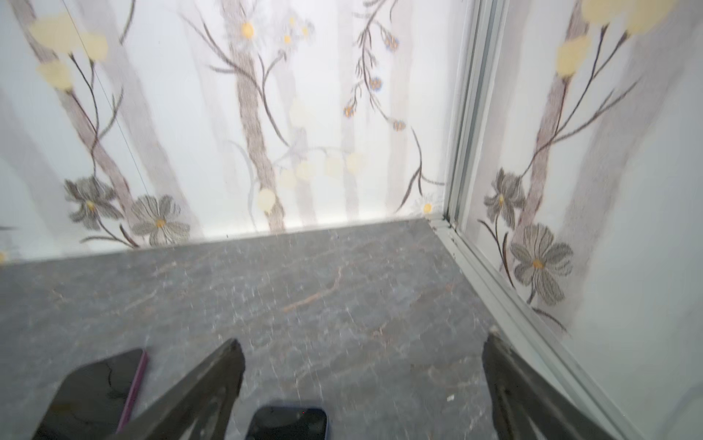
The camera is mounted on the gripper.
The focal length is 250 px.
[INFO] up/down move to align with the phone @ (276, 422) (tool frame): down by 0.169 m
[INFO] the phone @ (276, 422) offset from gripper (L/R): left by 0.073 m
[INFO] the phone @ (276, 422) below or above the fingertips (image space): below
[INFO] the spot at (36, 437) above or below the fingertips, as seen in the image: below
